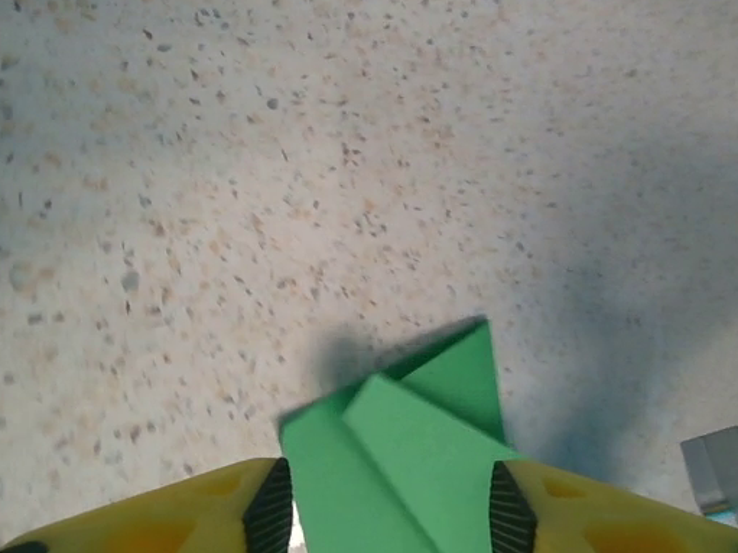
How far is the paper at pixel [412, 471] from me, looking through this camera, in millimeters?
Looks like 191 millimeters.
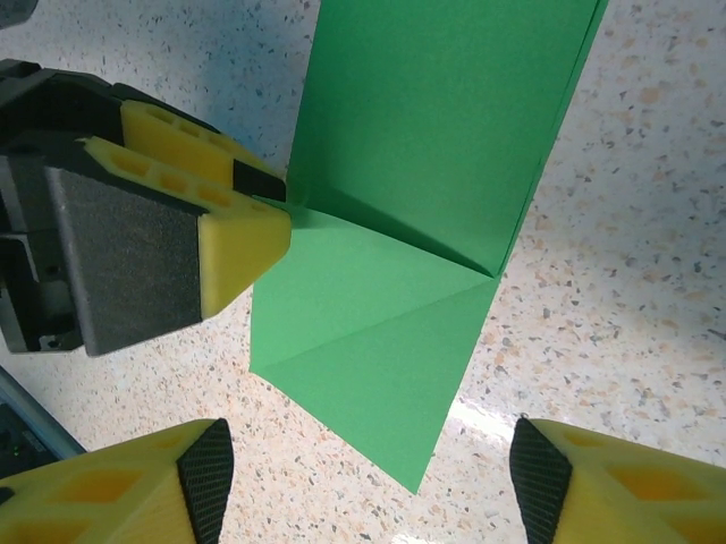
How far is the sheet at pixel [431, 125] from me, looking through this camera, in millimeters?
Looks like 147 millimeters.
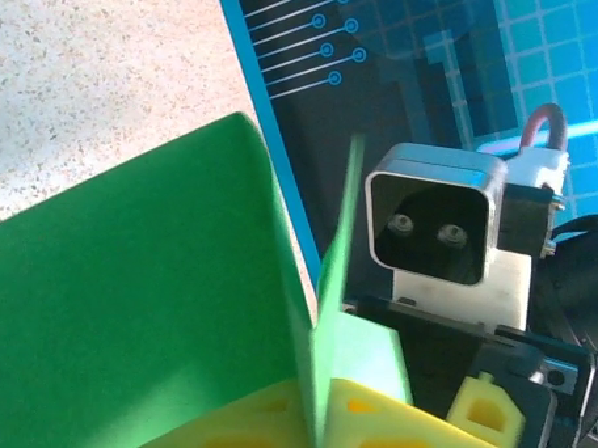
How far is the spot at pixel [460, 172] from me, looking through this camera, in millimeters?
Looks like 164 millimeters.
